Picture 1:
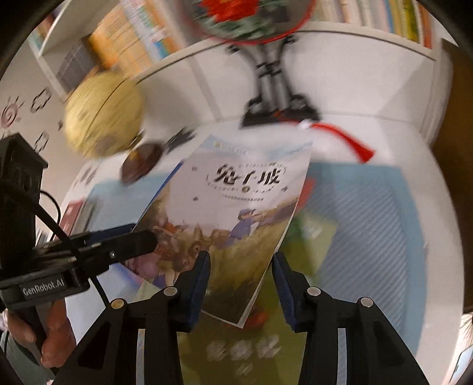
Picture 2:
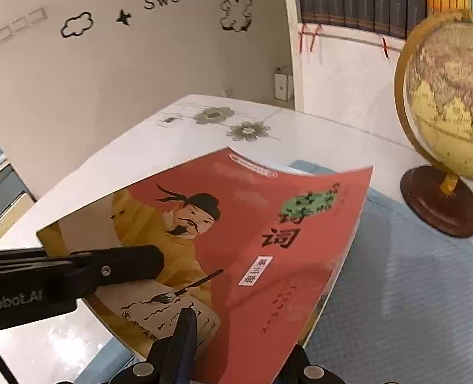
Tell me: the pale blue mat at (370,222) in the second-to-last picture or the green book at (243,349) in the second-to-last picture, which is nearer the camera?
green book

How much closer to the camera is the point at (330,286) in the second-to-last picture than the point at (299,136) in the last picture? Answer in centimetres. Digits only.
30.6

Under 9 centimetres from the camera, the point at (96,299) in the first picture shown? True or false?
False.

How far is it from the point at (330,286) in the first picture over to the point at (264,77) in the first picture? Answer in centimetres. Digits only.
31.4

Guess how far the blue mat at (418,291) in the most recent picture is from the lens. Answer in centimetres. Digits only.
20.8

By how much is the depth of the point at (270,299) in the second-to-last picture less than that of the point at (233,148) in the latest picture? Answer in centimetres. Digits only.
29.6

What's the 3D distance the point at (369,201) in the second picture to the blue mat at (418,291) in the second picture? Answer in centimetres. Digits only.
12.7

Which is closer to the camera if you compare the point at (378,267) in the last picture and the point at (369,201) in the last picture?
point at (378,267) in the last picture

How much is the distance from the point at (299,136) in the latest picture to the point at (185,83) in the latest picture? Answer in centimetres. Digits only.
140.3

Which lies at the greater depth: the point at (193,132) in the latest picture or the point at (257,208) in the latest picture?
point at (193,132) in the latest picture

